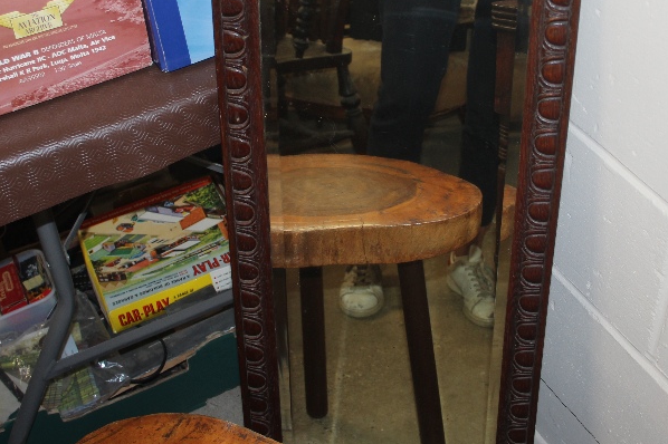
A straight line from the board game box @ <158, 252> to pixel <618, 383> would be 0.72 m long.
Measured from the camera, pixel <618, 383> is 1.76 m away.
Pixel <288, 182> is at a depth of 1.61 m.
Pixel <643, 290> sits 1.64 m from the camera.
